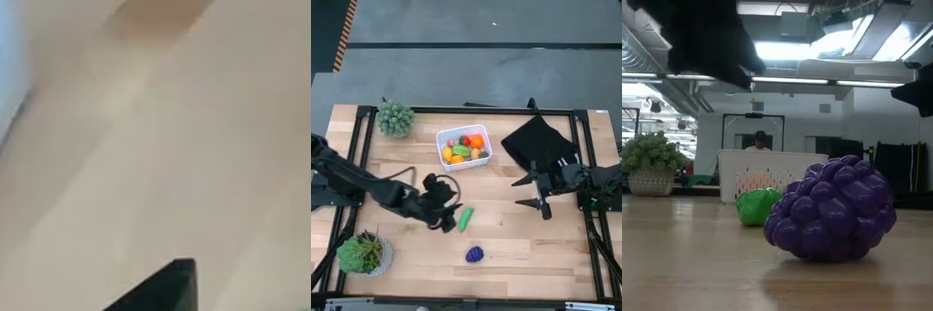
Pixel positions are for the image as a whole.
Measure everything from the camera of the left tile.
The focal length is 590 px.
**Question:** Say whether pixel (289, 121) sits closer to the lens than pixel (226, 11) does. Reply YES or NO.
**Answer:** YES

**Question:** Determine whether pixel (270, 283) or pixel (86, 100) is closer to the camera.
**Answer:** Pixel (270, 283)

**Question:** Tell me how far into the scene pixel (122, 66) sits, measured from the camera. A rough figure will do.
**Answer:** 14 inches

**Question:** Looking at this photo, what's the depth of pixel (37, 155)? A rough figure will do.
**Answer:** 12 inches

**Question:** What depth does the camera see pixel (261, 155) at? A rough figure will do.
**Answer:** 12 inches

